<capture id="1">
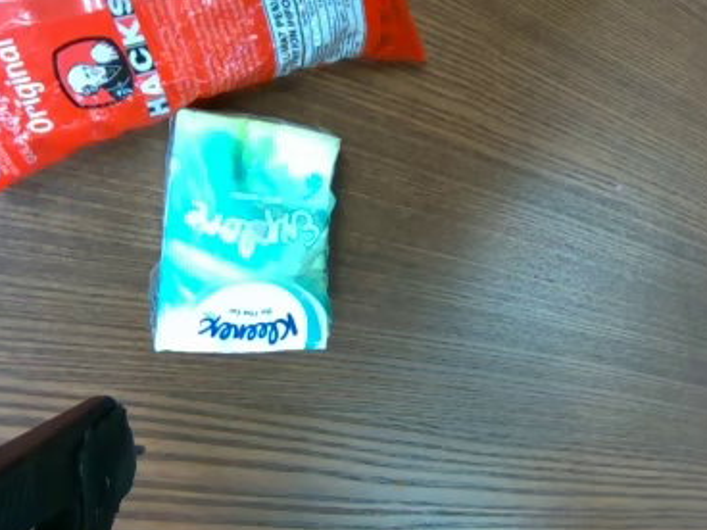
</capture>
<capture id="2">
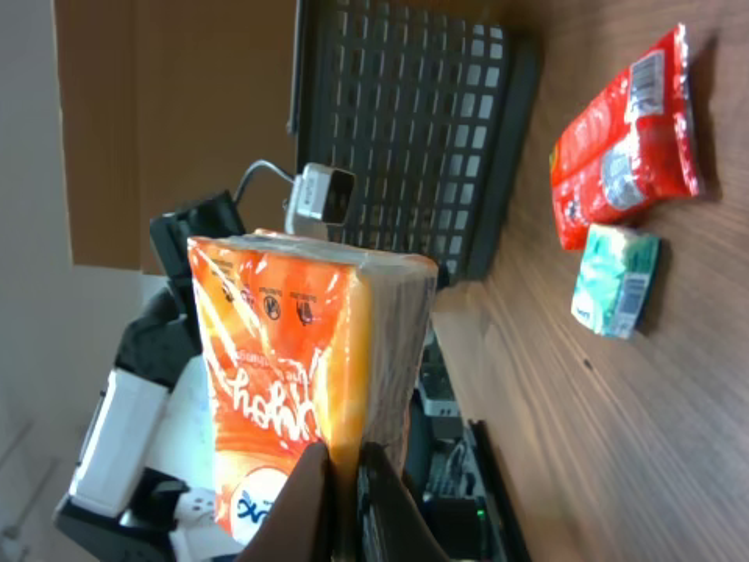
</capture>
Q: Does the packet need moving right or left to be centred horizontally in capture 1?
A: Right.
